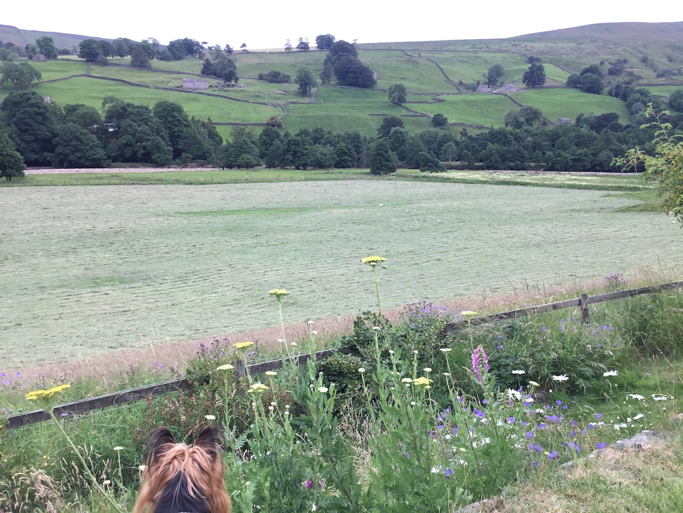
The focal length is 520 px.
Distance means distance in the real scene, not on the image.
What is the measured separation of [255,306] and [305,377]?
881 cm

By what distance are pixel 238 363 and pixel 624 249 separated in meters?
21.0

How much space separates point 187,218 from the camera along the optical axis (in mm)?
35938

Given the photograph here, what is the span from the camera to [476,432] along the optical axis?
411 centimetres

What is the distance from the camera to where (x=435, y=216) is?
36.3 metres

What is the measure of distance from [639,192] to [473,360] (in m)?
53.2

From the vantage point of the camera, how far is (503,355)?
25.6 feet

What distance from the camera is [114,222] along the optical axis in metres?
33.7

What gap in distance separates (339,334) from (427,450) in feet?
21.0

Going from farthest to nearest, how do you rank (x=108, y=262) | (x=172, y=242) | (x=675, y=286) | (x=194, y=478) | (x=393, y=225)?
(x=393, y=225), (x=172, y=242), (x=108, y=262), (x=675, y=286), (x=194, y=478)

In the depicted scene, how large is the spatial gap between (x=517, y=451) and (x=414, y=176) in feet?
226

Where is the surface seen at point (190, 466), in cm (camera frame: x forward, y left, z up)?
(230, 67, -92)

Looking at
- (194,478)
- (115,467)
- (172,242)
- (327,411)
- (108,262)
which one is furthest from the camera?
(172,242)

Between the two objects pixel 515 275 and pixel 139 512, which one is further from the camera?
pixel 515 275

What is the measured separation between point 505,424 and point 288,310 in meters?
11.4

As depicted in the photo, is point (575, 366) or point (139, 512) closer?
point (139, 512)

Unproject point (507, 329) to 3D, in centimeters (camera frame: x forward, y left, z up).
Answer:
(846, -269, -118)

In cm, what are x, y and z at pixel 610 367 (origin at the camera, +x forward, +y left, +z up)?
(771, -397, -163)

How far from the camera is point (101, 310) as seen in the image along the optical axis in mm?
15633

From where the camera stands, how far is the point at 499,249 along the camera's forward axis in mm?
23828

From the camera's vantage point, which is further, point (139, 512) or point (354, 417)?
point (354, 417)

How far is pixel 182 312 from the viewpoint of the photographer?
15047mm

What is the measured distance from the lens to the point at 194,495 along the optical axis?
2.29 meters
